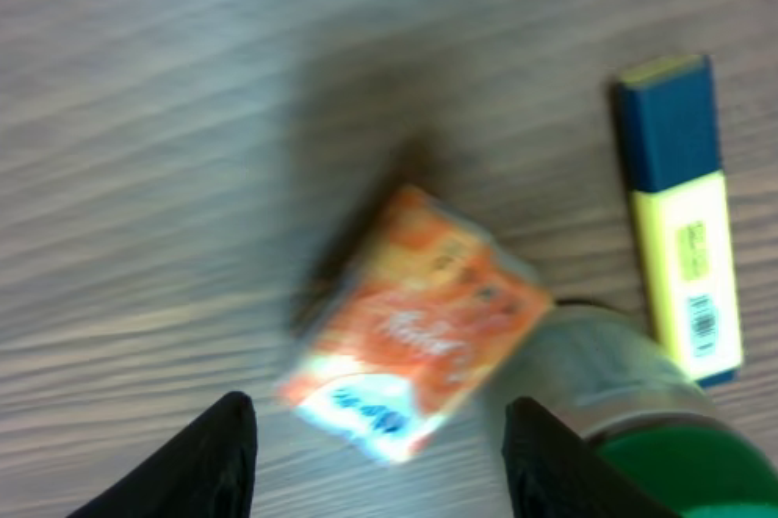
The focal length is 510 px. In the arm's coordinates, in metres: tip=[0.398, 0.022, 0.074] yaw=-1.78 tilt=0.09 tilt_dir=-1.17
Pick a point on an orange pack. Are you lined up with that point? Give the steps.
Orange pack: at (440, 301)
Where the gripper would land: (372, 290)
Gap right in the picture ~ 0.019 m
Gap up in the picture ~ -0.003 m
Picture right, in the arm's axes = (cos(yaw), sin(yaw)) = (cos(-1.78), sin(-1.78)) = (-0.208, -0.978)
Picture up, in the arm's axes = (-sin(yaw), cos(yaw)) = (0.978, -0.208)
Move = gap right * picture right + gap up * picture up = 0.019 * (-0.208, -0.978) + (-0.003) * (0.978, -0.208) = (-0.007, -0.018) m
Target = tip + move = (0.398, 0.022) + (-0.007, -0.018) = (0.391, 0.004) m
Distance to move = sqrt((-0.007)**2 + (-0.018)**2) = 0.019 m
Lined up (within 0.02 m)? 0.019 < 0.02, so yes
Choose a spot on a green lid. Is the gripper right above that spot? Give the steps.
Green lid: at (691, 464)
Where the gripper would land: (372, 290)
Gap right in the picture ~ 0.070 m
Gap up in the picture ~ -0.024 m
Picture right, in the arm's axes = (cos(yaw), sin(yaw)) = (cos(-1.78), sin(-1.78)) = (-0.208, -0.978)
Picture up, in the arm's axes = (-sin(yaw), cos(yaw)) = (0.978, -0.208)
Move = gap right * picture right + gap up * picture up = 0.070 * (-0.208, -0.978) + (-0.024) * (0.978, -0.208) = (-0.038, -0.063) m
Target = tip + move = (0.398, 0.022) + (-0.038, -0.063) = (0.360, -0.041) m
Distance to move = sqrt((-0.038)**2 + (-0.063)**2) = 0.074 m
Lined up (within 0.02 m)? 0.074 >= 0.02, so no
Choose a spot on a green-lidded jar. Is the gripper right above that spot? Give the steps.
Green-lidded jar: at (589, 366)
Where the gripper would land: (372, 290)
Gap right in the picture ~ 0.063 m
Gap up in the picture ~ -0.024 m
Picture right, in the arm's axes = (cos(yaw), sin(yaw)) = (cos(-1.78), sin(-1.78)) = (-0.208, -0.978)
Picture up, in the arm's axes = (-sin(yaw), cos(yaw)) = (0.978, -0.208)
Move = gap right * picture right + gap up * picture up = 0.063 * (-0.208, -0.978) + (-0.024) * (0.978, -0.208) = (-0.037, -0.057) m
Target = tip + move = (0.398, 0.022) + (-0.037, -0.057) = (0.361, -0.035) m
Distance to move = sqrt((-0.037)**2 + (-0.057)**2) = 0.068 m
Lined up (within 0.02 m)? 0.068 >= 0.02, so no
